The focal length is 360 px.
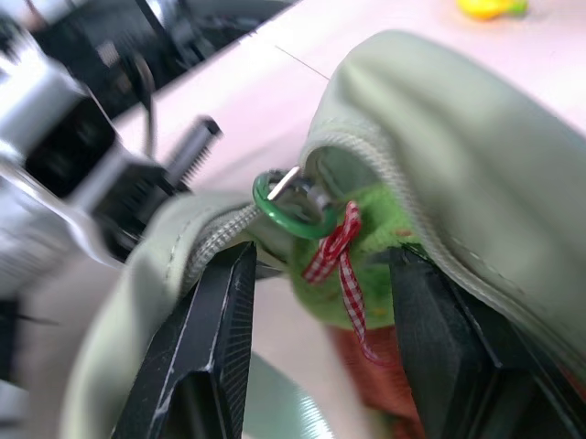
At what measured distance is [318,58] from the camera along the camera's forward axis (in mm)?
414

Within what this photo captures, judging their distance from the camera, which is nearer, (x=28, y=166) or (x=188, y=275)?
(x=188, y=275)

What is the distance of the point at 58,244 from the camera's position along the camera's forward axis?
20.9 centimetres

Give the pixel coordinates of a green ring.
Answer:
[290, 212]

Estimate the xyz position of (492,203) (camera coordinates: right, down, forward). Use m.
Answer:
(0.039, -0.003, 0.068)

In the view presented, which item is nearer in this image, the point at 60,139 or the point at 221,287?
the point at 221,287

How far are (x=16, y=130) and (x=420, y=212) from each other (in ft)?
0.43

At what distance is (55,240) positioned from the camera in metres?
0.21

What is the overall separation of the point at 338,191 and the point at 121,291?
0.06 meters

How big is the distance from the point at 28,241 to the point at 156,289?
0.17 metres

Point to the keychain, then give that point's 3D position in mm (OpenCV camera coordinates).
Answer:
(367, 247), at (21, 7, 96)

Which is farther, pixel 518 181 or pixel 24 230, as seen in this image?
pixel 24 230

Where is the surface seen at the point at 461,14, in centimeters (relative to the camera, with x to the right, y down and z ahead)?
(16.8, -20.0, 34.5)

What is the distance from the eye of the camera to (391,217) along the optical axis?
0.285ft

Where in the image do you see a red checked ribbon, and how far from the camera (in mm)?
(344,260), 98 mm

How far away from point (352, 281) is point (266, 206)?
3.2cm

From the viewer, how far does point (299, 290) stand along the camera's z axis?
11.3 cm

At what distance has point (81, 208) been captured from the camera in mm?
152

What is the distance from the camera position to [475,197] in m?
0.07

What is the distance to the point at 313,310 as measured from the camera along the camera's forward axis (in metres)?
0.12
